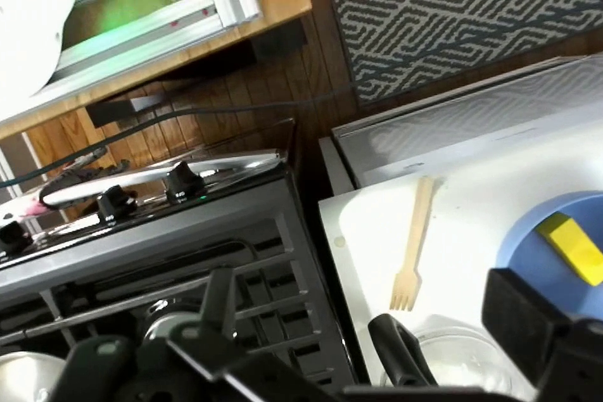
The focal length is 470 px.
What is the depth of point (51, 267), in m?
0.50
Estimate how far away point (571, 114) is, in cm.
61.0
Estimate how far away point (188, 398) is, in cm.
11.5
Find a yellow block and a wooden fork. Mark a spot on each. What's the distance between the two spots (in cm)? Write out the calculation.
Yellow block: at (577, 249), depth ~ 47.3 cm
Wooden fork: at (415, 253), depth ~ 51.6 cm
Offset in the image plane ~ 15.1 cm
Depth offset = 51.6 - 47.3 = 4.3 cm
Distance = sqrt(offset in the image plane**2 + depth offset**2) = sqrt(15.1**2 + 4.3**2) = 15.7 cm
